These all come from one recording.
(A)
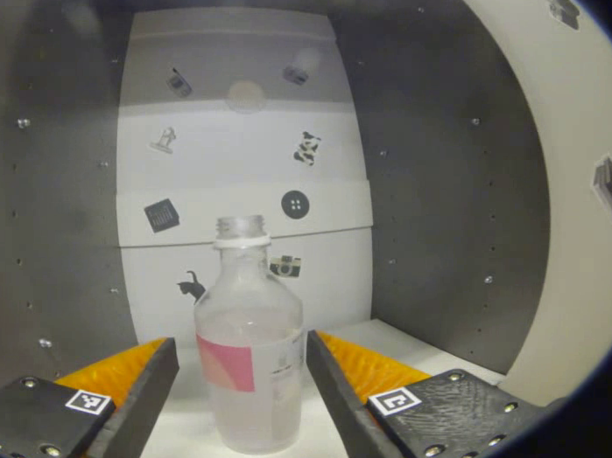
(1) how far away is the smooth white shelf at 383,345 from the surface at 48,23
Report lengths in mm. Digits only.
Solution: 538
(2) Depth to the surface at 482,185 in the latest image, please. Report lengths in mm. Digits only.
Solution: 232
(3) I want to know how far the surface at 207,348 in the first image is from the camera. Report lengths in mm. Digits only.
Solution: 132
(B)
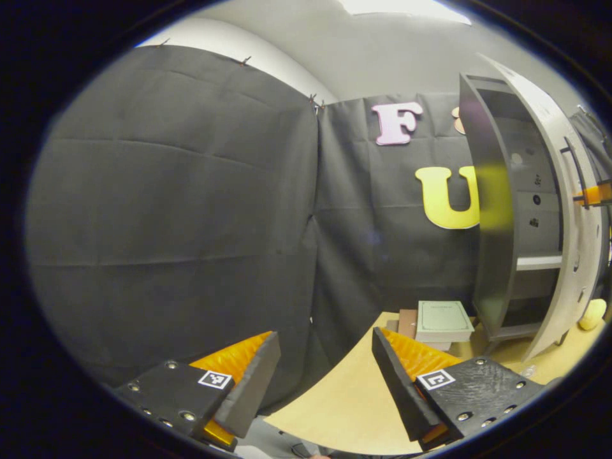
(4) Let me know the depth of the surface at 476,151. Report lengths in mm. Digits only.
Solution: 476
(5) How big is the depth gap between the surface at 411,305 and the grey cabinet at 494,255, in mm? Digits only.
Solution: 423
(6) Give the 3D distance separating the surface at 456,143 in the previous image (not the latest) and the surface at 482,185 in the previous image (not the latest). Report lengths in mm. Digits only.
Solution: 59
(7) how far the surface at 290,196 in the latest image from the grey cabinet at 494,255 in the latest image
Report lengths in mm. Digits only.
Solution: 876
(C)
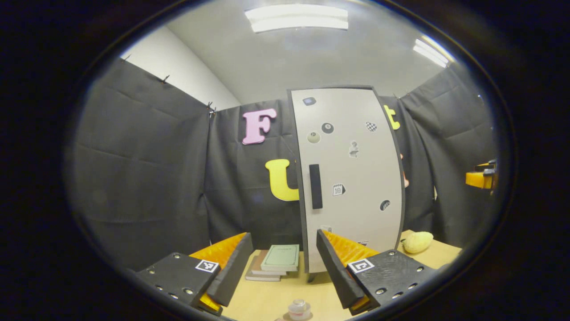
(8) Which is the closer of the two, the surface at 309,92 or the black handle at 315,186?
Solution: black handle at 315,186
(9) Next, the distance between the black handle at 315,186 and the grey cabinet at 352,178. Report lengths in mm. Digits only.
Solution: 134
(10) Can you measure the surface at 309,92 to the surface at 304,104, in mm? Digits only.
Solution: 85
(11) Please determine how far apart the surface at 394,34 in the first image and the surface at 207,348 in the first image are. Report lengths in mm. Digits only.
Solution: 432
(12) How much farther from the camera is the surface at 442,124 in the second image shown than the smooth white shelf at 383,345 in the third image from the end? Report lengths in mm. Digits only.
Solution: 420
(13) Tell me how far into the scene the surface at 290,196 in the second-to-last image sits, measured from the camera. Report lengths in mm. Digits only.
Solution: 967
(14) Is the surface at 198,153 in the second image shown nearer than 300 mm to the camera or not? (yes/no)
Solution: no
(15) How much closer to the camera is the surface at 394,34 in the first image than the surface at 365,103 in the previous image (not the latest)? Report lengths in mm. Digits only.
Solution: 748
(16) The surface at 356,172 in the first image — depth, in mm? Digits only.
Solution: 429
